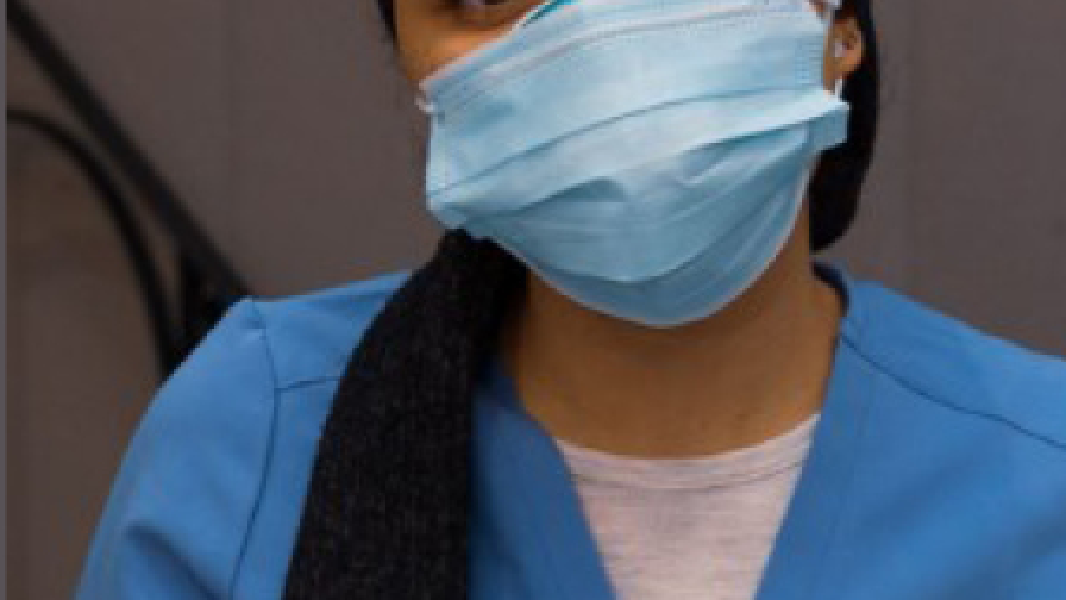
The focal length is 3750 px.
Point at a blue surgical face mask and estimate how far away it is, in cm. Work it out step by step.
Location: (643, 139)
Edge pixels: (431, 198), (831, 89)
Size in pixels = √((831 − 431)² + (198 − 89)²) = 415 px
True size ≈ 13.1 cm
Distance = focal length × true size / size in pixels = 3750 × 13.1 / 415 = 118.4 cm
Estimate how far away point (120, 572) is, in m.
1.24
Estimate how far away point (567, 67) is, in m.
1.17
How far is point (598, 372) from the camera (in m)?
1.25
